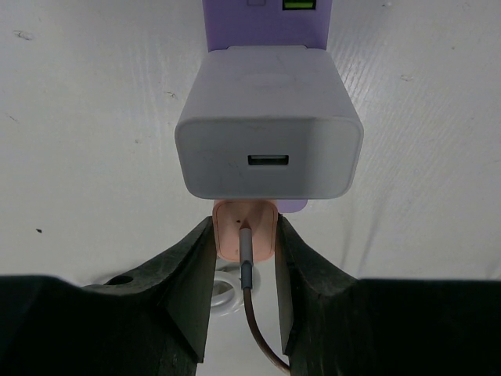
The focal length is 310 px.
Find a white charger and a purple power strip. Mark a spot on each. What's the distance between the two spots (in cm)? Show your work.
White charger: at (268, 125), depth ≈ 8.3 cm
Purple power strip: at (265, 19), depth ≈ 11.1 cm
Offset across the image ≈ 4.4 cm
Depth offset = 11.1 - 8.3 = 2.8 cm
Total distance = √(offset across the image² + depth offset²) = √(4.4² + 2.8²) = 5.2 cm
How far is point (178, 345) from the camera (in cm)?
8.2
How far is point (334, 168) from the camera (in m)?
0.091
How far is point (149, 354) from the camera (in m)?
0.065
